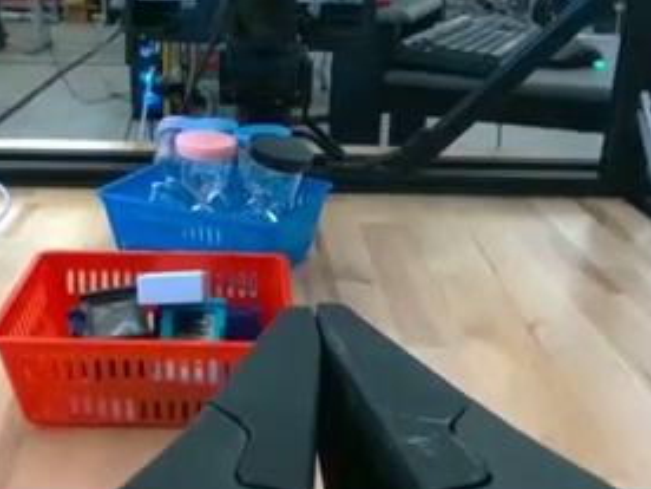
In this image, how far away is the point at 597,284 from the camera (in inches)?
23.55

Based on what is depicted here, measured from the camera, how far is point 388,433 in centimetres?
7.1

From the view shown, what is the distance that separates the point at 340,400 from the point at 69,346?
305mm

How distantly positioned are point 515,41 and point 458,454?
1.16 metres

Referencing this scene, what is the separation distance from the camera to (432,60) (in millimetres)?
1049

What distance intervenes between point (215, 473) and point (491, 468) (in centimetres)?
2.2

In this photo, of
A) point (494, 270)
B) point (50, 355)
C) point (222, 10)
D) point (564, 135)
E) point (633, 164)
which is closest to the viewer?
point (50, 355)

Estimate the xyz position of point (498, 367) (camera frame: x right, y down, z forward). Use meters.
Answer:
(0.103, 0.073, 0.479)

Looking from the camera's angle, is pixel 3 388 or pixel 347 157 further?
pixel 347 157

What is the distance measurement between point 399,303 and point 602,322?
0.444 ft

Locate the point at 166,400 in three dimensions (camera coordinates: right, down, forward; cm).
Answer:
(-8.1, 7.8, 38.5)

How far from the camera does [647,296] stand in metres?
0.58

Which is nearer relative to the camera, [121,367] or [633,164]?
[121,367]

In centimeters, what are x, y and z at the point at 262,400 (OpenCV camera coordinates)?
(-0.6, 1.5, 7.5)

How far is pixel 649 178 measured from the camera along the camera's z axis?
0.76 metres

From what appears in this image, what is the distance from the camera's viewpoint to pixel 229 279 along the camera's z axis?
0.47m

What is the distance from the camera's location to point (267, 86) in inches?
28.08

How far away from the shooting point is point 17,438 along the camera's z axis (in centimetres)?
38.1

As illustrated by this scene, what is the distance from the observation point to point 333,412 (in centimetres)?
8.7

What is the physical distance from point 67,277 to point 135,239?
11.1 cm

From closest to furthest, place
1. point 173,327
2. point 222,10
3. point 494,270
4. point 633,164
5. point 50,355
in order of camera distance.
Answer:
point 50,355 < point 173,327 < point 222,10 < point 494,270 < point 633,164

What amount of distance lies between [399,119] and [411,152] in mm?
318
